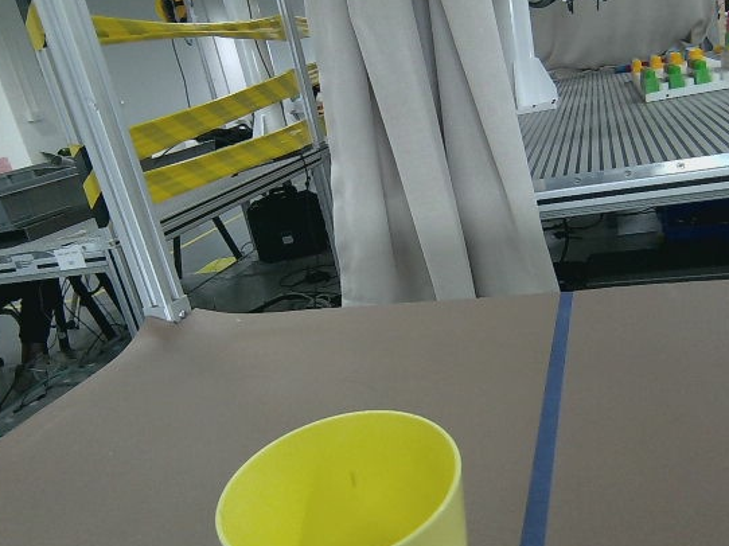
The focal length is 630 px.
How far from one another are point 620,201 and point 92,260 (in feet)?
3.649

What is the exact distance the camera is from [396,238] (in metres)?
1.112

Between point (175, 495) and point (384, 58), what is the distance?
776mm

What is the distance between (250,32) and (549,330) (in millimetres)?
1859

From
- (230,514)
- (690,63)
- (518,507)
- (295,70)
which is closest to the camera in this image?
(230,514)

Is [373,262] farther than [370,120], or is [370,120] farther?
[373,262]

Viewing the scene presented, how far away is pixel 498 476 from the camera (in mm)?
310

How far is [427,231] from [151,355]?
55.0cm

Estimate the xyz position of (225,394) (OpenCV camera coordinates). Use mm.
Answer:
(-103, 90, 467)

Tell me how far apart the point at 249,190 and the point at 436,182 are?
1.026 meters

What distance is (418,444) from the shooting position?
208mm

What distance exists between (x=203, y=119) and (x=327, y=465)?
5.548ft

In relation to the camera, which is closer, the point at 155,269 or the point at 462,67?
the point at 155,269

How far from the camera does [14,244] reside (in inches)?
64.39

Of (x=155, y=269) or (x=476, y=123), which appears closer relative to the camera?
(x=155, y=269)

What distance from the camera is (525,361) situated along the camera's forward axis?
1.357 ft

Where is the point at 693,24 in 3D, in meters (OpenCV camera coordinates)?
(1.526, -1.153, 2.850)

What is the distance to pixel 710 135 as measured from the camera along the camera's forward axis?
1.097 meters

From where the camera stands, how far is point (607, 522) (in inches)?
10.43

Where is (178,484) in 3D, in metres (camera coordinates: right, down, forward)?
(-0.108, 0.123, 0.368)

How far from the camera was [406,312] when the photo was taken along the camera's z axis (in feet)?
1.771

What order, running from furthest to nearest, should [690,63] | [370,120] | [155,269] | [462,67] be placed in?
[690,63] > [370,120] > [462,67] > [155,269]

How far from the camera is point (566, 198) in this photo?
1.045 metres
